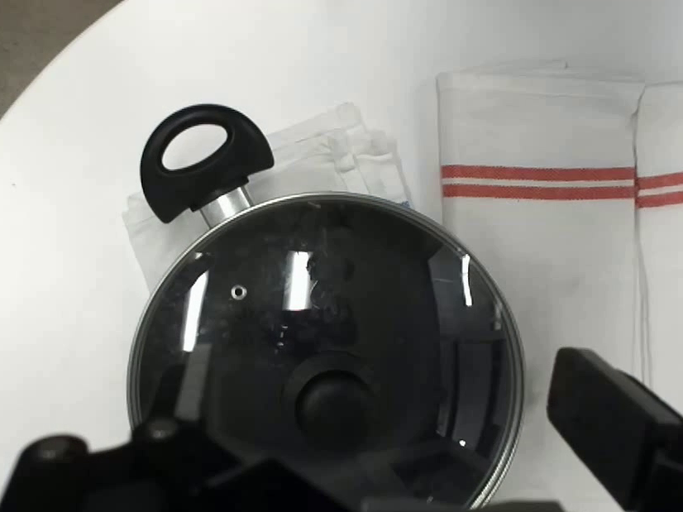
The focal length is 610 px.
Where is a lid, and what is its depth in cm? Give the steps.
Pixel: (328, 321)
Edges: (166, 276), (519, 409)
Size in pixels = sqrt((519 - 166)^2 + (409 - 276)^2) = 377 px
True size: about 23.1 cm
Distance = focal length * true size / size in pixels = 610 * 23.1 / 377 = 37.4 cm
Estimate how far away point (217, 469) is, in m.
0.103
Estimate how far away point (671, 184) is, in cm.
47.9
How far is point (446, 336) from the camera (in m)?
0.373
